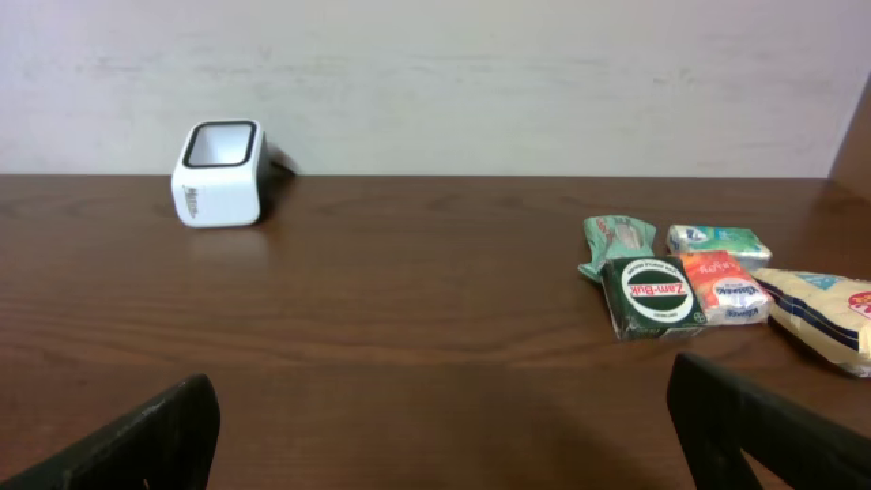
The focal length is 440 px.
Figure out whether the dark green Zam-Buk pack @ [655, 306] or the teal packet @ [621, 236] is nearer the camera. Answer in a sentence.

Comparing how far the teal packet @ [621, 236] and the dark green Zam-Buk pack @ [655, 306] are from the camera, the nearer is the dark green Zam-Buk pack.

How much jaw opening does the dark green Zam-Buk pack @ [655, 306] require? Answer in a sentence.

The dark green Zam-Buk pack @ [655, 306] is roughly 64 millimetres across.

